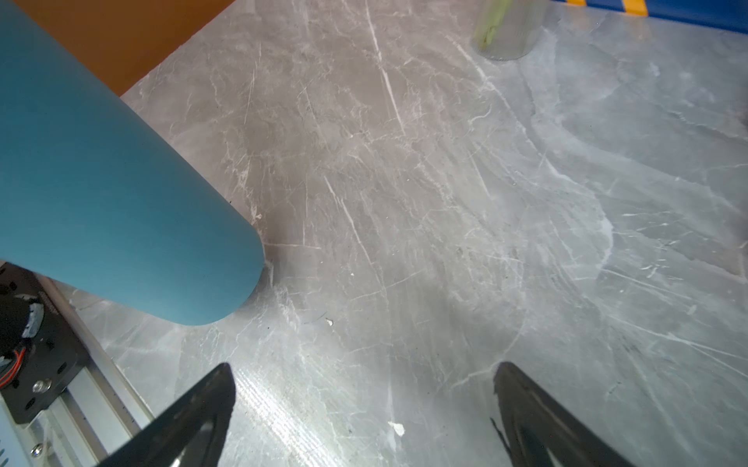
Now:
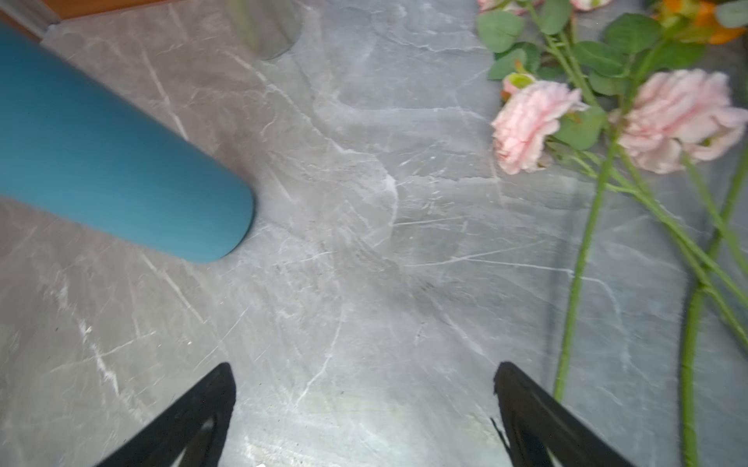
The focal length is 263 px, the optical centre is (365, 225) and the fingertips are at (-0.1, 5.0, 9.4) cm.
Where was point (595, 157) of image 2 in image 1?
out of view
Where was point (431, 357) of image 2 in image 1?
[622, 423]
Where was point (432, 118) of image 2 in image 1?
[672, 185]
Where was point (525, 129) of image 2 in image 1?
out of view
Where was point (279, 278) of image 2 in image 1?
[459, 260]
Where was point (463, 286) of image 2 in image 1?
[678, 370]
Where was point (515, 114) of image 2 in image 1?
out of view
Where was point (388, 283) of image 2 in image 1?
[584, 323]
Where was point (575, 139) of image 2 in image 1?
out of view
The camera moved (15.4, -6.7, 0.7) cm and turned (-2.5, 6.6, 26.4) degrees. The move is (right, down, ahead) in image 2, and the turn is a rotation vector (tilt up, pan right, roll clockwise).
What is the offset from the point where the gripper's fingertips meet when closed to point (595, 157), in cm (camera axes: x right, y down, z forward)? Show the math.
Match in image 1: out of view, so can't triangulate
Depth by eye: about 21.9 cm
Right of the camera: about 19.3 cm
Down from the camera: about -5.3 cm
Offset = (right, down, depth) - fingertips = (19.3, -5.3, 21.9) - (-0.1, 5.0, 9.4) = (19.4, -10.3, 12.5) cm
Between the fingers? no
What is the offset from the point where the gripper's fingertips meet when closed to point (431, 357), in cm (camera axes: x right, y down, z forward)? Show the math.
Match in image 1: (622, 423)
Lens distortion: small
Without the rotation = (622, 423) rotated by (2.5, -6.6, -26.4) degrees = (614, 276)
Parallax in x = 614 - 431 = 183 px
Pixels from centre = 614 - 365 = 249 px
Depth = (focal length * move right - pixels from centre * move ahead) / parallax = (263 * 15.4 - 249 * 0.7) / 183 = (4050.2 - 174.3) / 183 = 3875.9 / 183 = 21.2 cm
Right of the camera: about 5.4 cm
Down from the camera: about 10.0 cm
Offset = (right, down, depth) - fingertips = (5.4, 10.0, 21.2) - (-0.1, 5.0, 9.4) = (5.5, 5.0, 11.8) cm
Between the fingers? no
